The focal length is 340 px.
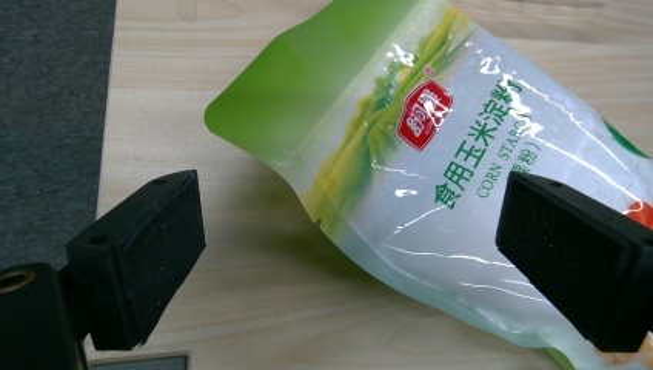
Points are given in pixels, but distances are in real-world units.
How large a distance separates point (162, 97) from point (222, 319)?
0.330ft

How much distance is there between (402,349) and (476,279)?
4.3cm

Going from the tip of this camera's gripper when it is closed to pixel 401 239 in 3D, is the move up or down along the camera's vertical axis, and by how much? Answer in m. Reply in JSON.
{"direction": "down", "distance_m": 0.019}

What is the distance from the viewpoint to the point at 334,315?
139 mm

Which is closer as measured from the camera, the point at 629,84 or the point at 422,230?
the point at 422,230

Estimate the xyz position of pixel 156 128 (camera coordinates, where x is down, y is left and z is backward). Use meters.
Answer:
(-0.025, 0.075, -0.147)

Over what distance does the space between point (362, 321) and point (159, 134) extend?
0.119 m

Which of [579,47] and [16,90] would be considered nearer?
[579,47]

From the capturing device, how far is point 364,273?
14.7cm

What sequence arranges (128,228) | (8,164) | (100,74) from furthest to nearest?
1. (100,74)
2. (8,164)
3. (128,228)

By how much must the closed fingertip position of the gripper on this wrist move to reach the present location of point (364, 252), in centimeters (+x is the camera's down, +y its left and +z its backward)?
(2.4, -0.5, -1.7)

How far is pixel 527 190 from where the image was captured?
83 mm

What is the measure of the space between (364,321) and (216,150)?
0.323 feet

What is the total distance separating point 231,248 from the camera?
138 mm

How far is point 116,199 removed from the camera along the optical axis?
134mm

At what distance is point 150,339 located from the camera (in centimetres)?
12.2

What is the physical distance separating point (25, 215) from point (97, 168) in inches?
6.34

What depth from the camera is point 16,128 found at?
73.3 centimetres

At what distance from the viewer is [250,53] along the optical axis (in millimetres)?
168

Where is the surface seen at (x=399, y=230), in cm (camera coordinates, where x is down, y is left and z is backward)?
(1.8, -2.9, -13.1)

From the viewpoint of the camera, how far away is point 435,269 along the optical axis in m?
0.132

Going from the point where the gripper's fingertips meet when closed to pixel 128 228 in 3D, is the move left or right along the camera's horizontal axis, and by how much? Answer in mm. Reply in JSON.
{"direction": "left", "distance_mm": 48}

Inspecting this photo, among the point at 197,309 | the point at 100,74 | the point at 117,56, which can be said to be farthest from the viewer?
the point at 100,74

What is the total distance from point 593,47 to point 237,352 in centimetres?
29.1

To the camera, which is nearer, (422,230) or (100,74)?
(422,230)

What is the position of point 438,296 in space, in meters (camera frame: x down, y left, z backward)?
(0.045, -0.045, -0.134)

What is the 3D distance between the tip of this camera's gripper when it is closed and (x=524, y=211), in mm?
49
